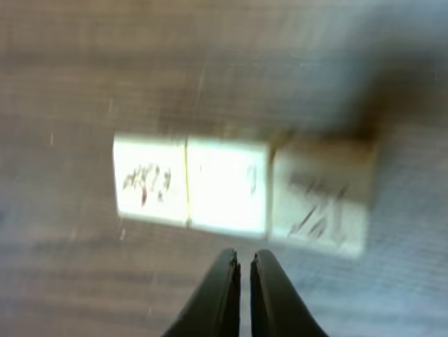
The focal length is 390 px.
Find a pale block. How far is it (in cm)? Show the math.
Pixel: (226, 161)
Edge pixels: (225, 232), (228, 142)
Apparent size = sqrt((228 - 225)^2 + (232 - 142)^2) = 90 px
Real size: about 3.1 cm
Distance = focal length * real size / apparent size = 390 * 3.1 / 90 = 13.4 cm
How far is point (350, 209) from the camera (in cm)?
11.6
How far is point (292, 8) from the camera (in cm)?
13.9
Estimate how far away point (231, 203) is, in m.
0.128
